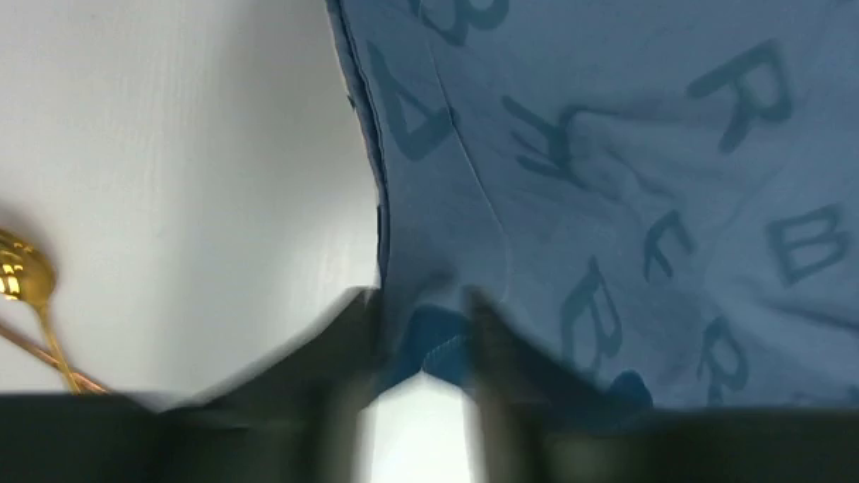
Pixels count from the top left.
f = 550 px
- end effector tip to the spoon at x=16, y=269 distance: 9.5 inches
